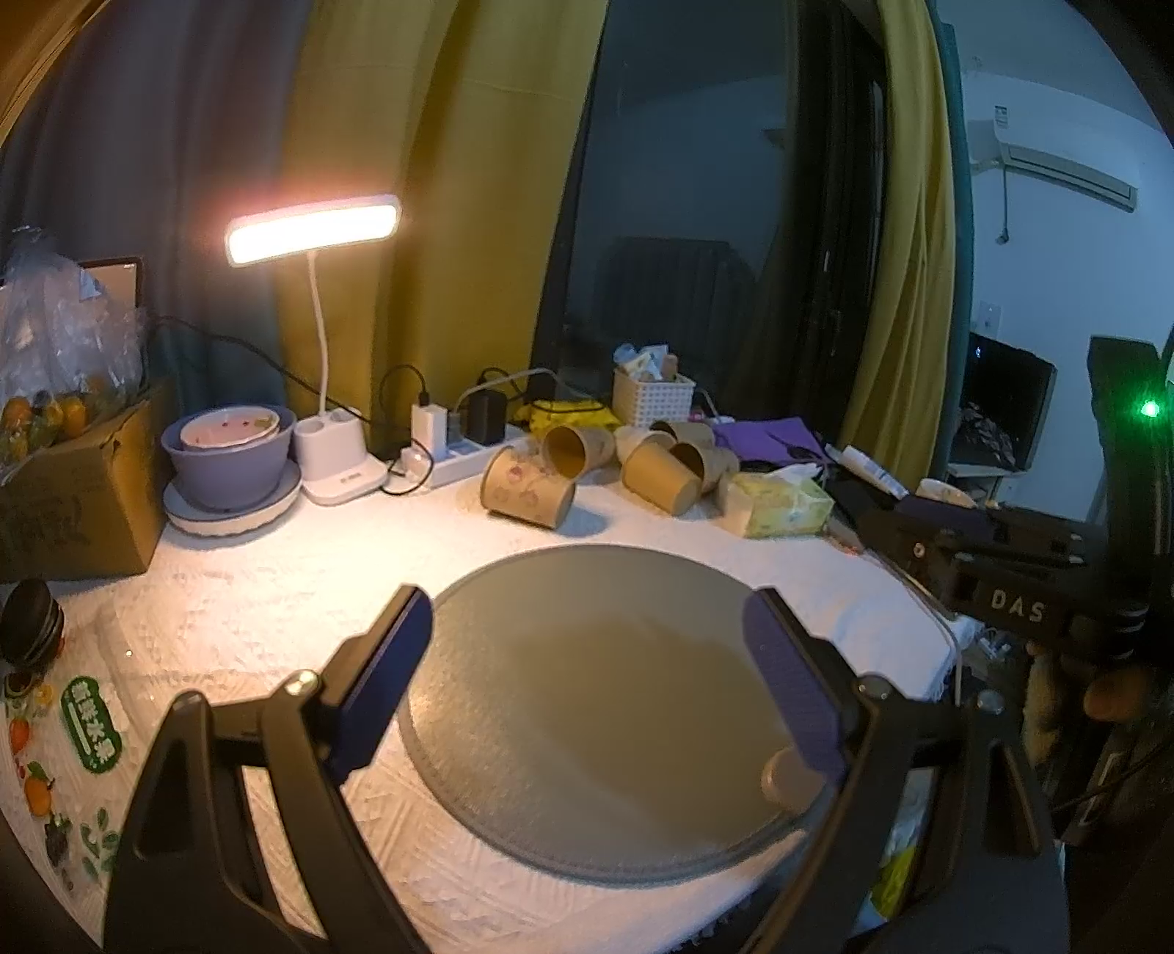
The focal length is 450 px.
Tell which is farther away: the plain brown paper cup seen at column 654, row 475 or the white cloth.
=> plain brown paper cup
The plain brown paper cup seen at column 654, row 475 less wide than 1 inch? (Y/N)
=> N
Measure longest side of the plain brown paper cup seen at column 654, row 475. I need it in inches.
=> 3.8
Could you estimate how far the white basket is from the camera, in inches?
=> 25.2
